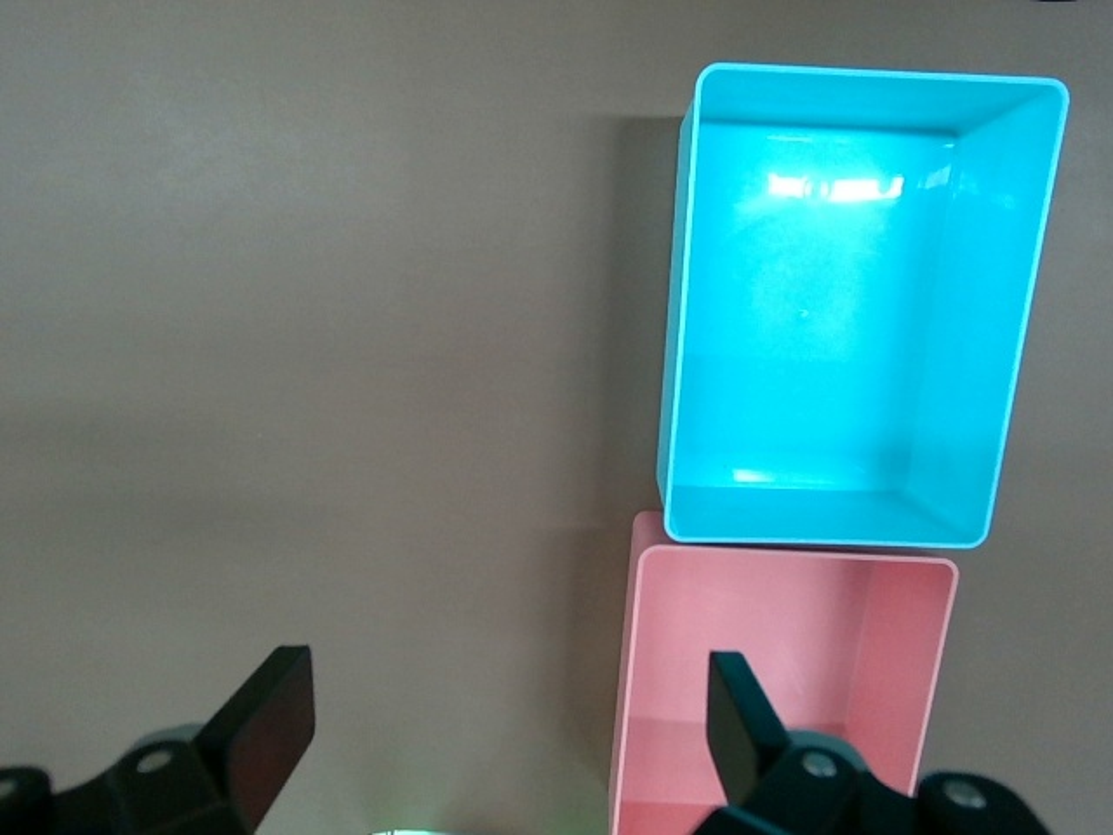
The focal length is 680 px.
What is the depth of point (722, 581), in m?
0.597
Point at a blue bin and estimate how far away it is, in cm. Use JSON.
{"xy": [680, 348], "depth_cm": 45.2}
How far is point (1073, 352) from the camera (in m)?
0.557
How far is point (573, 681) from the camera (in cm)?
62.0
